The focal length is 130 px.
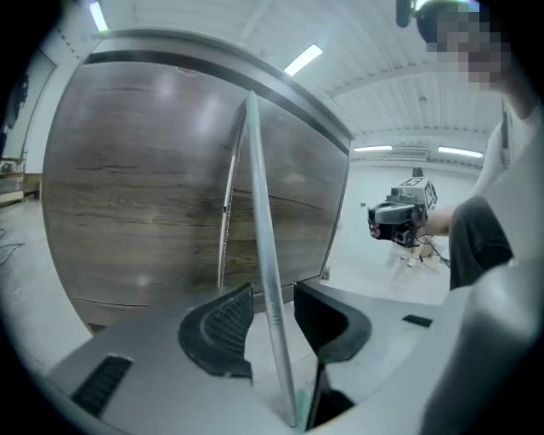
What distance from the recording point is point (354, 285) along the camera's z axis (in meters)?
0.80

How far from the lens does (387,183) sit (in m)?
3.51

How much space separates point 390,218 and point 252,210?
0.866ft

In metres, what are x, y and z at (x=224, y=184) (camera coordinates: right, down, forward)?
(-0.087, -0.059, 0.213)

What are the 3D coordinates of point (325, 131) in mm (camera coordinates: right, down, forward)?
(147, -249, 312)

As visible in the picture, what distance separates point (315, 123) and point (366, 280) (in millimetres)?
1174

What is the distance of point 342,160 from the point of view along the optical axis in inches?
14.93

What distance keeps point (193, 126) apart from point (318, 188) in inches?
12.55

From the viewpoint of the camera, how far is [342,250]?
1645mm

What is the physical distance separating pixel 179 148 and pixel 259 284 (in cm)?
34.1

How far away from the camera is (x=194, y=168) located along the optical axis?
0.18 metres

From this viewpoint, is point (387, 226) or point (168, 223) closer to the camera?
point (168, 223)

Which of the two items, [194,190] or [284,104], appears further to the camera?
[284,104]

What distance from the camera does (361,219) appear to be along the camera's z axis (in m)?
4.25

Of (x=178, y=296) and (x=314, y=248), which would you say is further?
(x=314, y=248)

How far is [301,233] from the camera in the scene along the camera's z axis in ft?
1.14

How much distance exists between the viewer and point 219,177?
0.674ft
